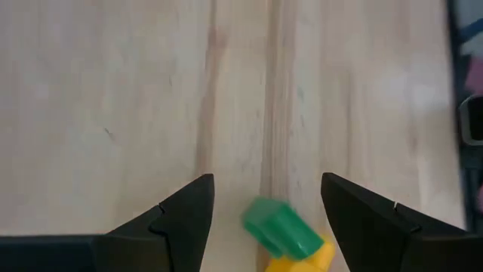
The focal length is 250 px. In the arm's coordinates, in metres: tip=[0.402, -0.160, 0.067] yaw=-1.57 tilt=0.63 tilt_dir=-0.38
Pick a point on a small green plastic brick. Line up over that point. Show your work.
Small green plastic brick: pixel (281, 228)
Where the gripper would land: (233, 187)
Error right in the picture ~ 0.017 m
Error up in the picture ~ -0.023 m
Picture right, in the arm's axes = (cos(yaw), sin(yaw)) = (cos(-1.57), sin(-1.57)) = (0.001, -1.000)
Picture up, in the arm's axes = (-sin(yaw), cos(yaw)) = (1.000, 0.001)
Move = error right * picture right + error up * picture up = 0.017 * (0.001, -1.000) + (-0.023) * (1.000, 0.001) = (-0.023, -0.017) m
Goal = tip + move = (0.402, -0.160) + (-0.023, -0.017) = (0.379, -0.177) m
Length of the move = sqrt((-0.023)**2 + (-0.017)**2) = 0.029 m
Lined up to begin with (within 0.02 m)? 0.029 >= 0.02, so no
